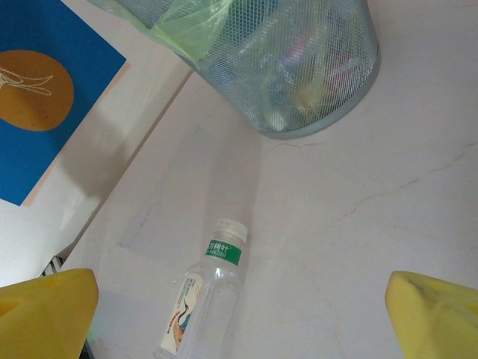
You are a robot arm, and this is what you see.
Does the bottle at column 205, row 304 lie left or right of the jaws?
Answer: left
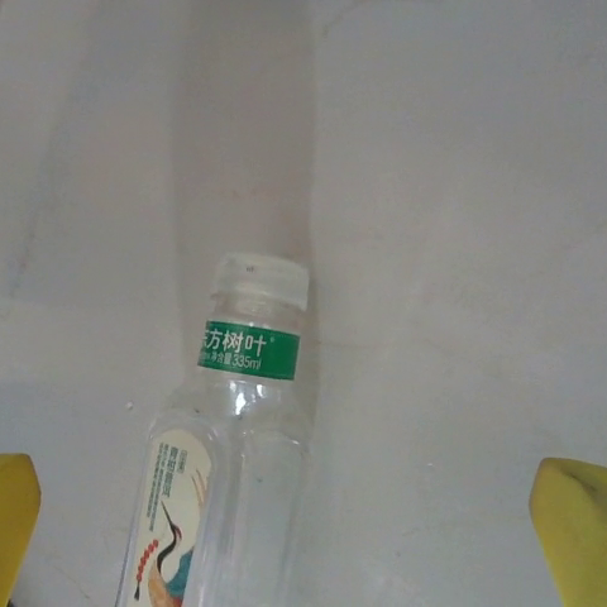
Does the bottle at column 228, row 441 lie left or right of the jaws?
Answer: left
